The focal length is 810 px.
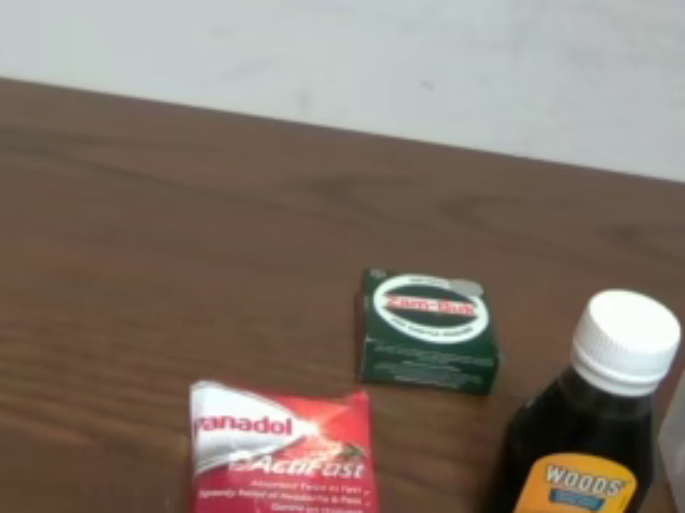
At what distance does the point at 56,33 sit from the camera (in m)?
0.598

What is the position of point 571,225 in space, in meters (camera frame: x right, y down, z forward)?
(0.152, -0.020, 0.534)

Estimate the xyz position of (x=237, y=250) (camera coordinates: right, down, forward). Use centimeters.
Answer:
(-5.8, -0.3, 45.7)

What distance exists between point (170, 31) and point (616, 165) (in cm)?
34.4

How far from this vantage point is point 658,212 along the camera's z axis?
56.6cm

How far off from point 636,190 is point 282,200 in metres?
0.267

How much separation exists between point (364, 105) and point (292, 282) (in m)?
0.214

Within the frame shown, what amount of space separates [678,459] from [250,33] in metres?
0.404

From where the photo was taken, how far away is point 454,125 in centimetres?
60.7

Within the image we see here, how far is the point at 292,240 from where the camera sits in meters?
0.475

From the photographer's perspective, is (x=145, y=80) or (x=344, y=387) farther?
(x=145, y=80)

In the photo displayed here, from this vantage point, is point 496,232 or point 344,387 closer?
point 344,387

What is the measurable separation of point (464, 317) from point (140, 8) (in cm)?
35.0

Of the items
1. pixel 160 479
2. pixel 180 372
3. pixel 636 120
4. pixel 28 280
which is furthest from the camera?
pixel 636 120

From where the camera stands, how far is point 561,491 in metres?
0.266

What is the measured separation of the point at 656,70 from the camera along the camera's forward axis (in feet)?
1.869

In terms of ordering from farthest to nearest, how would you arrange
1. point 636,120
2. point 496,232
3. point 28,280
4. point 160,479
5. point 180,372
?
point 636,120 → point 496,232 → point 28,280 → point 180,372 → point 160,479

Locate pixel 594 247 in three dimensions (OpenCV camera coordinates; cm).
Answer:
(16.0, -0.5, 51.1)

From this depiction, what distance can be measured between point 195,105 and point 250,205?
0.497 ft

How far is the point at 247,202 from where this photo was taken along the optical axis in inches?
19.94

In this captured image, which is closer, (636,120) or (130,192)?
(130,192)

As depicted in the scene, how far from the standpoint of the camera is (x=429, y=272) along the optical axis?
46.3 centimetres

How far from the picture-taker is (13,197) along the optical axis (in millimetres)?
479
